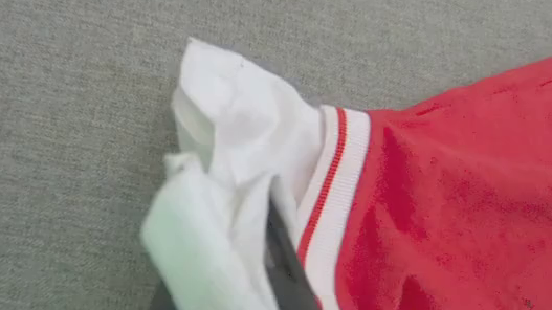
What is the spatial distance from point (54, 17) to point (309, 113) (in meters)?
0.094

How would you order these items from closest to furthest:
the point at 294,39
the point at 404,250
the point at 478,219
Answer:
the point at 404,250
the point at 478,219
the point at 294,39

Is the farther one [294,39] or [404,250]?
[294,39]

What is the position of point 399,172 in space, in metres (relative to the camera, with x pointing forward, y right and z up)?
(0.178, 0.041, -0.006)

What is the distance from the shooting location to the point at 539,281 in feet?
0.604

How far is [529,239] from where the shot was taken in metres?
0.189

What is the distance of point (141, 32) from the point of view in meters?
0.182

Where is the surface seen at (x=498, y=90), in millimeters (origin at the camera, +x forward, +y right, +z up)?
(230, 93, 27)

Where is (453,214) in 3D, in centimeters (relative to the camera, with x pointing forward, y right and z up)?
(18.1, 5.9, -2.0)

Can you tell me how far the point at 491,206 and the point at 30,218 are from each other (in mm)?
152

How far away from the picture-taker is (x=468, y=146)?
0.674ft

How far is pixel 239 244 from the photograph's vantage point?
0.263ft

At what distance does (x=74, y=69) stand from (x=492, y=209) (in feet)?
0.496

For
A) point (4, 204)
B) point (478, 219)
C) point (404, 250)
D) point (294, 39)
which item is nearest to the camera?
point (4, 204)

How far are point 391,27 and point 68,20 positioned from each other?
0.134 m

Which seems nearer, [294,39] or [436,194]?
[436,194]

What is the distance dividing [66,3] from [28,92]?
4.0cm

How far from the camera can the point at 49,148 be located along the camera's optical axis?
152 mm

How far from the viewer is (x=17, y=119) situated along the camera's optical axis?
0.497 ft

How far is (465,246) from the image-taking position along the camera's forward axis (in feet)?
0.587

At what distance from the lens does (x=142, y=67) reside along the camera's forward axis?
0.175 meters

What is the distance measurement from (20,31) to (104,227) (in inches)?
2.94
